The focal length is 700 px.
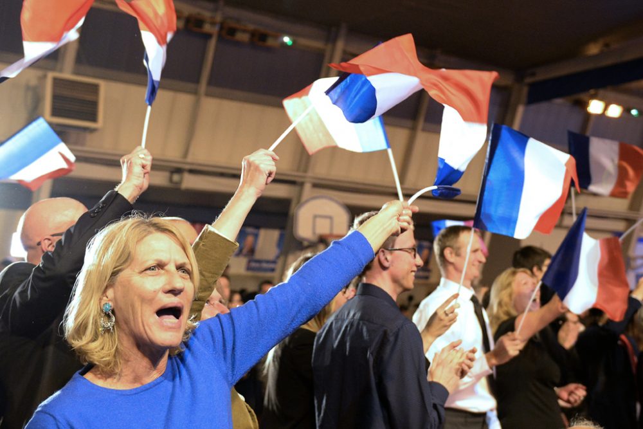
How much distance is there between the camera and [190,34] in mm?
7855

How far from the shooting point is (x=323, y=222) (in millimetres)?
8719

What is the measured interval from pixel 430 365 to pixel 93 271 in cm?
160

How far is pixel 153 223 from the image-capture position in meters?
1.63

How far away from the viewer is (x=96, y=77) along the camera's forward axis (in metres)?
7.50

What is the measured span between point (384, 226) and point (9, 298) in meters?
1.21

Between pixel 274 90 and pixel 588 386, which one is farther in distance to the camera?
pixel 274 90

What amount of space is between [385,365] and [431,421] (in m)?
0.23

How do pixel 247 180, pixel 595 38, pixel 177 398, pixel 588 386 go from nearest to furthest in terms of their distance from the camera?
pixel 177 398 → pixel 247 180 → pixel 588 386 → pixel 595 38

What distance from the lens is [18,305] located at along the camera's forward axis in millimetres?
2047

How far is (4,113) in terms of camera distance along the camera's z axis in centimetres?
711

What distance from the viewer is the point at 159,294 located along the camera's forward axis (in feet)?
4.96

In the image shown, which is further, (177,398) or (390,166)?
(390,166)

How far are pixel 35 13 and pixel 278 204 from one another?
6.79 metres

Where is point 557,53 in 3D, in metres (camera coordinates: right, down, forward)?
(3.13, -2.13, 9.23)

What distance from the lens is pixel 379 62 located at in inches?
102

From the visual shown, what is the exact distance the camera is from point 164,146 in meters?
8.05

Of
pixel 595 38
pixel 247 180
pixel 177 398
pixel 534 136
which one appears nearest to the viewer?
pixel 177 398

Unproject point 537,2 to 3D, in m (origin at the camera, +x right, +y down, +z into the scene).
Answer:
(2.33, -2.29, 7.51)

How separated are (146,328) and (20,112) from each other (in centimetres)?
640

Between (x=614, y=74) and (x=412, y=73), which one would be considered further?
(x=614, y=74)

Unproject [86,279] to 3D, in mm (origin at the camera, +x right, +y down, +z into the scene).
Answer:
(-525, 145, 1554)

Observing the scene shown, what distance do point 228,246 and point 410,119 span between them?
8.01 metres
